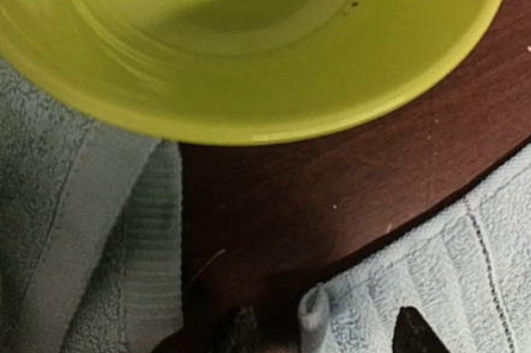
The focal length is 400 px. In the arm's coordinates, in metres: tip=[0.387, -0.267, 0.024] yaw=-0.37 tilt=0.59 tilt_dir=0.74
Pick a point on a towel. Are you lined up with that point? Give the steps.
Towel: at (55, 203)
Where the gripper would land: (308, 308)
Offset right in the image ≈ -0.065 m
Offset up in the image ≈ 0.032 m
Image right, in the arm's axes = (cos(yaw), sin(yaw)) = (cos(-0.37), sin(-0.37)) = (0.932, -0.362)
Image up, in the arm's axes = (-sin(yaw), cos(yaw)) = (0.362, 0.932)
Move = offset right × image right + offset up × image up = -0.065 × (0.932, -0.362) + 0.032 × (0.362, 0.932) = (-0.049, 0.053) m
New position = tip + move = (0.387, -0.267) + (-0.049, 0.053) = (0.338, -0.214) m
Length of the move = √((-0.049)² + 0.053²) = 0.072 m
Lined up (within 0.02 m)? 0.072 ≥ 0.02, so no
